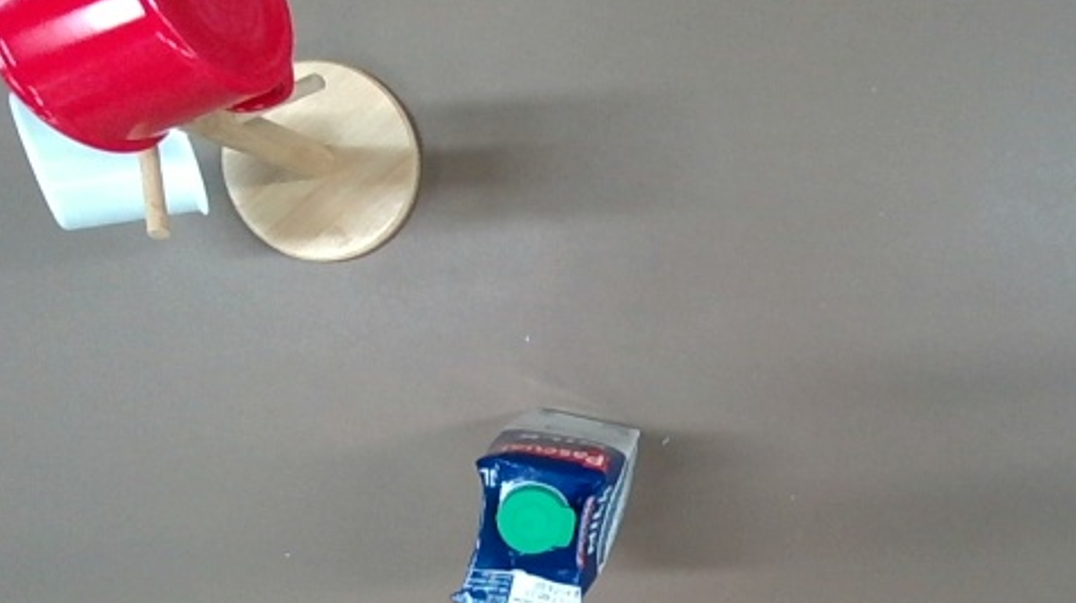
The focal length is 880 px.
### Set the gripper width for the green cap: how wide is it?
About 35 millimeters.

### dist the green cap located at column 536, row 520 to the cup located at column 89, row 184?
About 257 millimeters.

